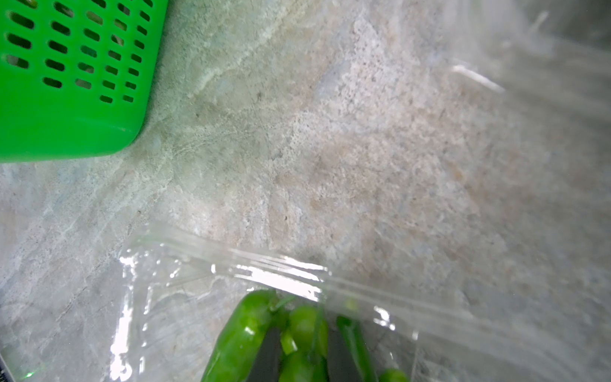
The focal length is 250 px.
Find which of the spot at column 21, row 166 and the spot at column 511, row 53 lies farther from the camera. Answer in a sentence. When the spot at column 21, row 166 and the spot at column 511, row 53 are compared by camera distance, the farther is the spot at column 21, row 166.
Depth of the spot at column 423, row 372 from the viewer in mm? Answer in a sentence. Seen from the camera, the spot at column 423, row 372 lies at a depth of 103 mm.
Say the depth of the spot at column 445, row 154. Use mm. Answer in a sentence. By my estimate, the spot at column 445, row 154 is 103 mm from the camera.
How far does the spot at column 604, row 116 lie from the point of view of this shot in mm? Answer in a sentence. The depth of the spot at column 604, row 116 is 84 mm.
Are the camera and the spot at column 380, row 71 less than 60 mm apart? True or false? false
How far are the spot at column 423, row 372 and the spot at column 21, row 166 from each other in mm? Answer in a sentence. The distance separating the spot at column 423, row 372 and the spot at column 21, row 166 is roughly 358 mm.
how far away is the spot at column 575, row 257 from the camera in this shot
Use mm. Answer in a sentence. Seen from the camera, the spot at column 575, row 257 lies at a depth of 86 mm.
